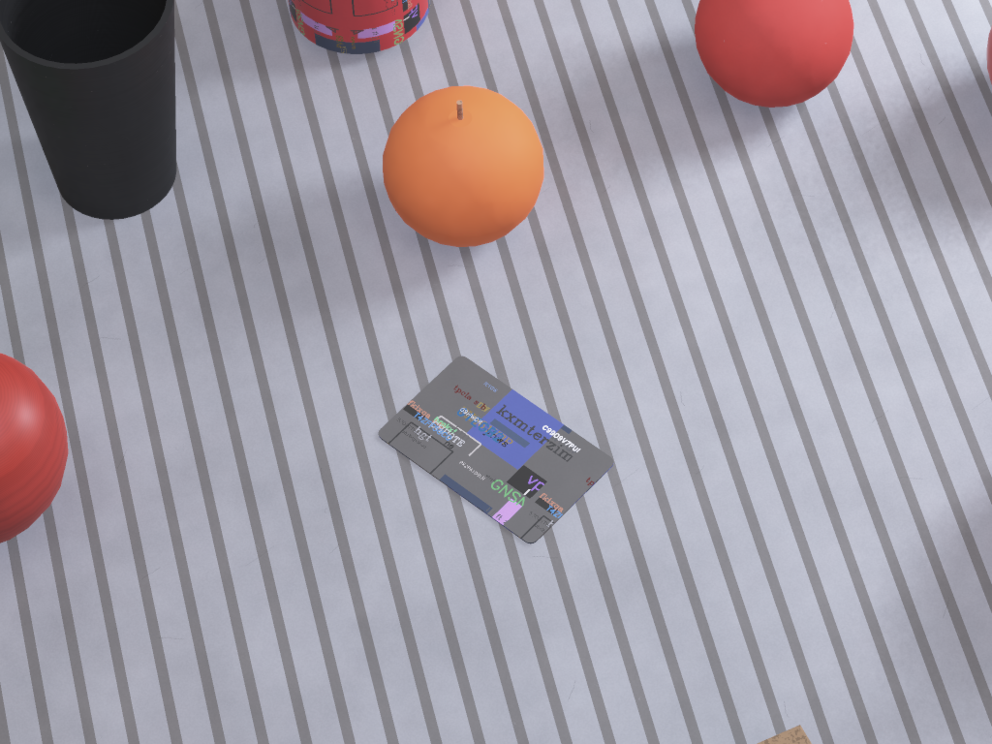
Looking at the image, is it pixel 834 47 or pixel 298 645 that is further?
pixel 834 47

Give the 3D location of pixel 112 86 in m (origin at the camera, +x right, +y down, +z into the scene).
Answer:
(-0.158, -0.118, 1.339)

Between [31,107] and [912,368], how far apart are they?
387 mm

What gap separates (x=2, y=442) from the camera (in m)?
1.272

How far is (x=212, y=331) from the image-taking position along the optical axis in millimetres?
1385

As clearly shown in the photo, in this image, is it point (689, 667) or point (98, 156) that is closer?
point (689, 667)

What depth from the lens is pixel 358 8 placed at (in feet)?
4.730

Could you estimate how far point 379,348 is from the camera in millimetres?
1377

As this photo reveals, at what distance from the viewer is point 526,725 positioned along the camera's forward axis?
1.267 m

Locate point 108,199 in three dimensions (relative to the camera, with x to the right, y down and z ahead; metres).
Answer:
(-0.168, -0.075, 1.408)

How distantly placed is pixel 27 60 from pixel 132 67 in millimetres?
43

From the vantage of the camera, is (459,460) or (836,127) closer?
(459,460)

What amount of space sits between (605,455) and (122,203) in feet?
0.806

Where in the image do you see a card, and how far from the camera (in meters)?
(496, 449), 1.344 meters

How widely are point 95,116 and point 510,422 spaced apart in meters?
0.215

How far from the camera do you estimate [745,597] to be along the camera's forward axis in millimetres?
1299

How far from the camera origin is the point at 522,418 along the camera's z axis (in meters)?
1.352

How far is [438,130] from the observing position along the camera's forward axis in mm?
1365
